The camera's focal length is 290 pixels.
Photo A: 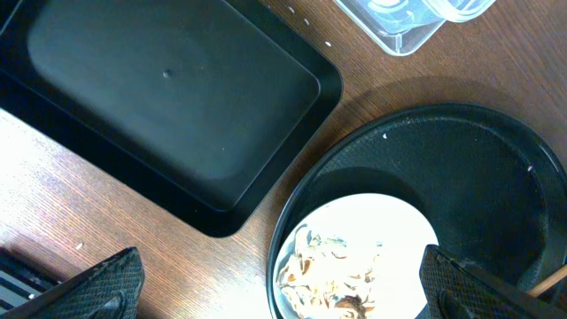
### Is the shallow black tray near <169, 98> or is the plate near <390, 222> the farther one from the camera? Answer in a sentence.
My answer is the plate.

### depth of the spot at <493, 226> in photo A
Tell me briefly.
Roughly 34.2 cm.

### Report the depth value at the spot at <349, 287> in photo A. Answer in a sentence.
The spot at <349, 287> in photo A sits about 31.9 cm away.

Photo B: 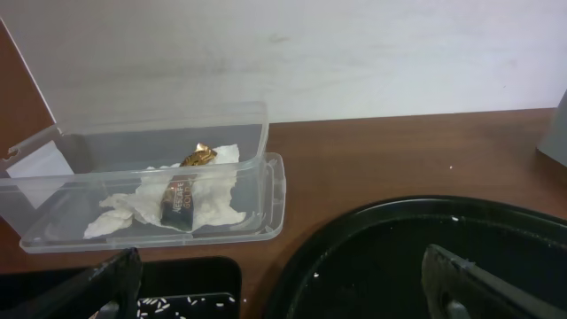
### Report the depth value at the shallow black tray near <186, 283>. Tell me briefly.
About 26.9 cm from the camera.

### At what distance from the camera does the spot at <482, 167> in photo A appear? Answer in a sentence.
It's roughly 32.4 cm from the lens.

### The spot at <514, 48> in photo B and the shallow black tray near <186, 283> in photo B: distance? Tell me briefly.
About 68.3 cm apart.

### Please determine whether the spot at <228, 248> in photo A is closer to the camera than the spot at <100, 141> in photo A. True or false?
False.

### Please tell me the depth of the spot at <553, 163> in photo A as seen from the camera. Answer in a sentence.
The spot at <553, 163> in photo A sits about 31.3 cm away.

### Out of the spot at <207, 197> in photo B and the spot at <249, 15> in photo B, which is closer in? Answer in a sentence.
That's the spot at <207, 197> in photo B.

